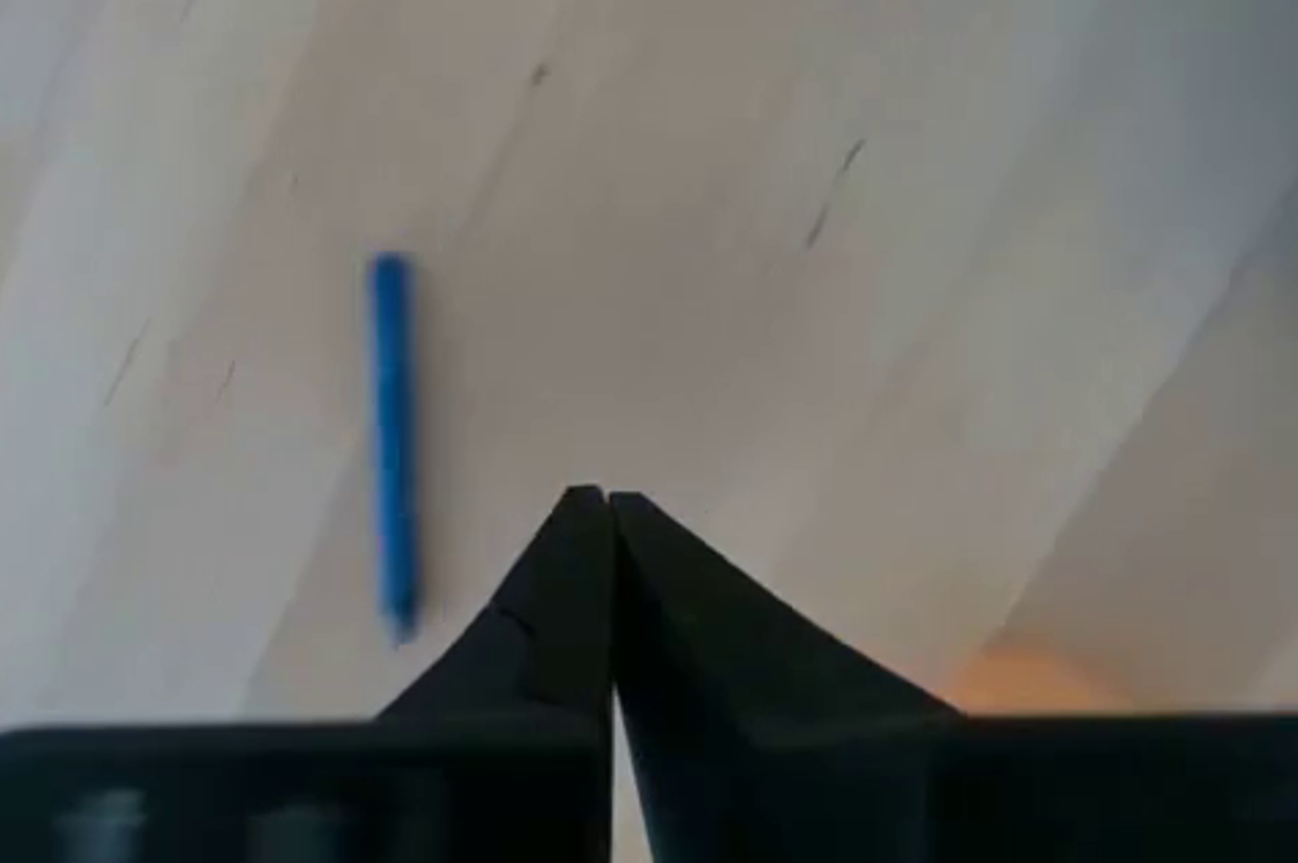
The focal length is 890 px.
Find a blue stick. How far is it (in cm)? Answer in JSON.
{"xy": [392, 438], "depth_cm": 19.3}
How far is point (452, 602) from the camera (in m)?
0.198
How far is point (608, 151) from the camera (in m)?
0.180
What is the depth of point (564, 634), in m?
0.071
